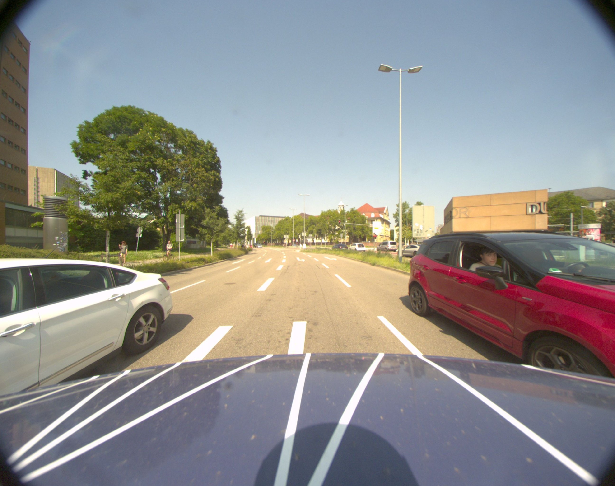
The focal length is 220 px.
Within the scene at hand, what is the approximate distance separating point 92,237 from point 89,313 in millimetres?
35892

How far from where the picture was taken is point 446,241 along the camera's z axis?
37.5m

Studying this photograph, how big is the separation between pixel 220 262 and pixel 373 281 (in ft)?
52.0

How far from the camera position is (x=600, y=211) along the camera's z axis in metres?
72.9

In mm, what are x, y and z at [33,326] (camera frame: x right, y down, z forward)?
(-2520, 740, 1974)

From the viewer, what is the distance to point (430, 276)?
3.83 metres

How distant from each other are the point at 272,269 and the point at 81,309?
1187 cm

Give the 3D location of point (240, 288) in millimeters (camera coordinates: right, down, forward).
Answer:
(-2655, 1673, 8404)

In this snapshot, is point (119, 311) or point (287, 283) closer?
point (119, 311)

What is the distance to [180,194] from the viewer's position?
27717 mm

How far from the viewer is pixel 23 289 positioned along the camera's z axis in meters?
2.10

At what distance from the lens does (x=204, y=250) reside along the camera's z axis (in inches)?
1568

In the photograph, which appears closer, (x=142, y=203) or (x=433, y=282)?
(x=433, y=282)

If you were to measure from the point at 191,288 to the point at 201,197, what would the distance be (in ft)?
73.5

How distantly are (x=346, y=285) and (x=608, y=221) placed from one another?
11499 centimetres

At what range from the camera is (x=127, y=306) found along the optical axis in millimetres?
2953

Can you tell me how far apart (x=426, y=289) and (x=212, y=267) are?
16.3 m

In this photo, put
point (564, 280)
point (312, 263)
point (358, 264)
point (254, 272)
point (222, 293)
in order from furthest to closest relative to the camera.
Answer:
point (312, 263) → point (358, 264) → point (254, 272) → point (222, 293) → point (564, 280)

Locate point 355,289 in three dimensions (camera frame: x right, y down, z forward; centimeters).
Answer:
(163, 154, 755)

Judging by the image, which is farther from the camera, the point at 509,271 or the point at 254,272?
the point at 254,272

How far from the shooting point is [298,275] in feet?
36.5

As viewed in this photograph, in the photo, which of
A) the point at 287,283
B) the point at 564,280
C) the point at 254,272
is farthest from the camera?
the point at 254,272

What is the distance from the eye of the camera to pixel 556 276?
10.1 feet
